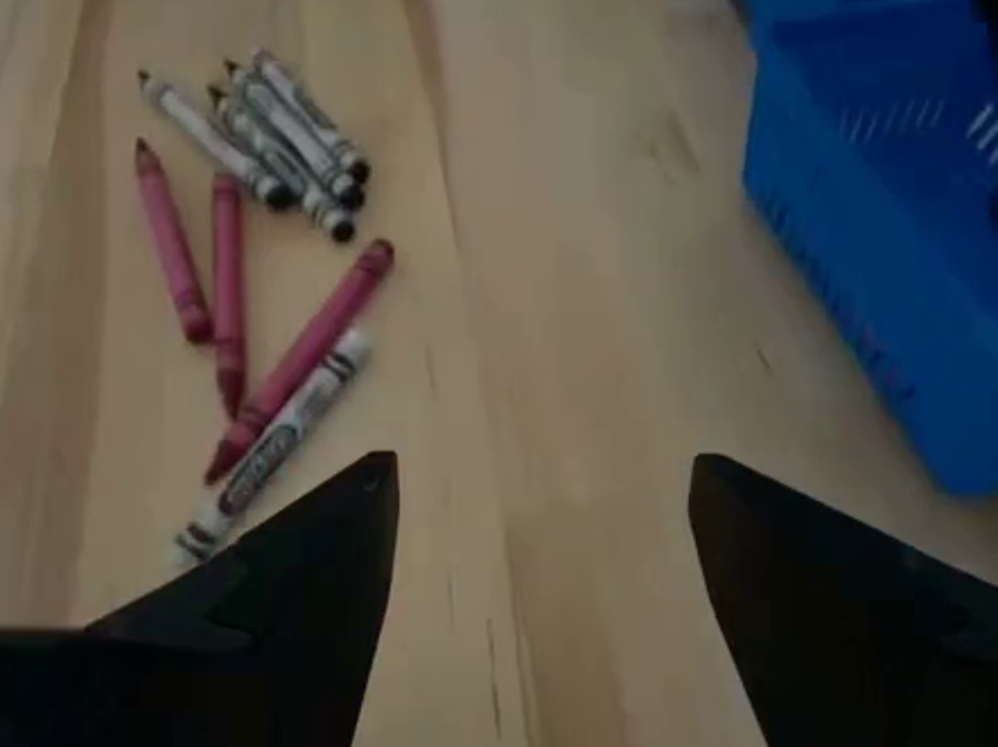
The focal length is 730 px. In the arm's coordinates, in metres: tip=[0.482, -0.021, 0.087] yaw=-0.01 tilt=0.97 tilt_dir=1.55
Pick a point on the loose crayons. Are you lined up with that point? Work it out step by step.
Loose crayons: pixel (229, 267)
Where the gripper would land, going straight down: (527, 642)
Error right in the picture: about -0.090 m
Error up in the picture: about 0.110 m
Picture right, in the arm's axes = (cos(yaw), sin(yaw)) = (cos(-0.01), sin(-0.01)) = (1.000, -0.010)
Picture up, in the arm's axes = (-sin(yaw), cos(yaw)) = (0.010, 1.000)
Move = error right * picture right + error up * picture up = -0.090 * (1.000, -0.010) + 0.110 * (0.010, 1.000) = (-0.089, 0.111) m
Target = tip + move = (0.482, -0.021) + (-0.089, 0.111) = (0.393, 0.090) m
Length of the move = sqrt((-0.089)^2 + 0.111^2) = 0.142 m
Lined up (within 0.02 m)? 0.142 >= 0.02, so no
